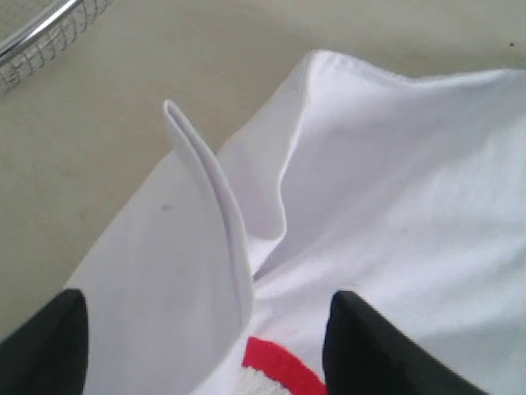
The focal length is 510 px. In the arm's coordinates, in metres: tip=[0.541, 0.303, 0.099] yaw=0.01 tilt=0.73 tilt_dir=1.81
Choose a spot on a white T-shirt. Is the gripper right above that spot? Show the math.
White T-shirt: pixel (377, 184)
Spot straight below the gripper: (246, 345)
Gap right in the picture: about 0.053 m
Gap up in the picture: about 0.061 m
Picture right, in the arm's axes = (cos(yaw), sin(yaw)) = (cos(0.01), sin(0.01)) = (1.000, 0.010)
Picture up, in the arm's axes = (-sin(yaw), cos(yaw)) = (-0.010, 1.000)
Move = gap right * picture right + gap up * picture up = 0.053 * (1.000, 0.010) + 0.061 * (-0.010, 1.000) = (0.052, 0.062) m
Target = tip + move = (0.541, 0.303) + (0.052, 0.062) = (0.593, 0.365) m
Distance to move = sqrt(0.052^2 + 0.062^2) = 0.081 m
Lined up (within 0.02 m)? 0.081 >= 0.02, so no
